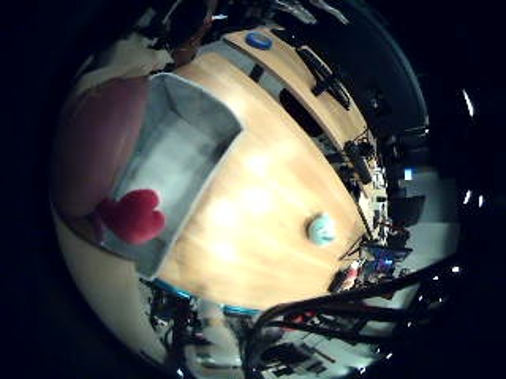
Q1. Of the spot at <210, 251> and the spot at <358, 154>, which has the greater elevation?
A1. It's the spot at <358, 154>.

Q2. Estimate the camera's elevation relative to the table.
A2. The camera is at 0.341 m.

